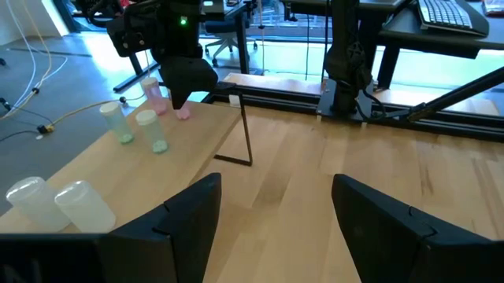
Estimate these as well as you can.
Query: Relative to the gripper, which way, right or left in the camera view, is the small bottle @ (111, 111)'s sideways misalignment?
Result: left
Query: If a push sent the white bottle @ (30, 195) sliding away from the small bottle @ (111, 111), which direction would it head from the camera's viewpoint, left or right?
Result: left
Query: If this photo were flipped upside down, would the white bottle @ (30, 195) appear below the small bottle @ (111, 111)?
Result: no
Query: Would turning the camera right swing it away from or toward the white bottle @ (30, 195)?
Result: away from
